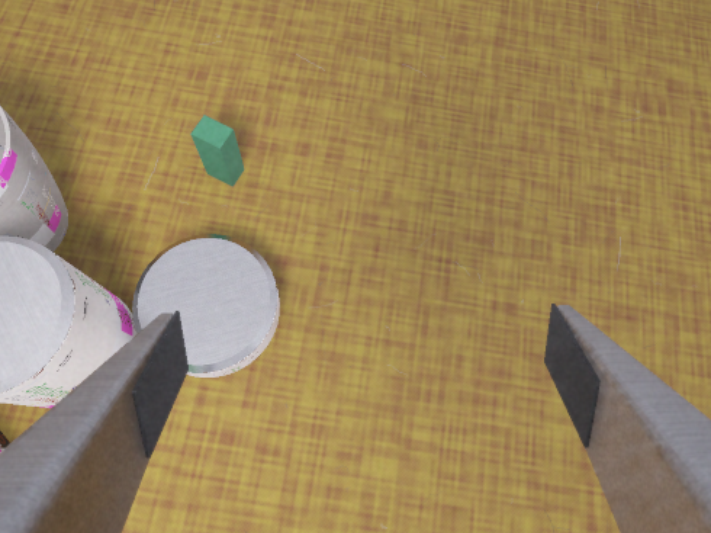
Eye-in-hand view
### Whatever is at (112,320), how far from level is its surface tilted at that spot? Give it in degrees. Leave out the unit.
90

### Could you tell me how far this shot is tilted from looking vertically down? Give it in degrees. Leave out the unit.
16

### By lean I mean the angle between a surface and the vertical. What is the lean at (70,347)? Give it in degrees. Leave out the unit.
0

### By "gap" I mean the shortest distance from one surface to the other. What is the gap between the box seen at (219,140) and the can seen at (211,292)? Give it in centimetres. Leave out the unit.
5

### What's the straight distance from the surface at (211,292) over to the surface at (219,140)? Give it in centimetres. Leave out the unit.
9

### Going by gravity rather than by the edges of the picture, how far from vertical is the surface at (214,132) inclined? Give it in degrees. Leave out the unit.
90

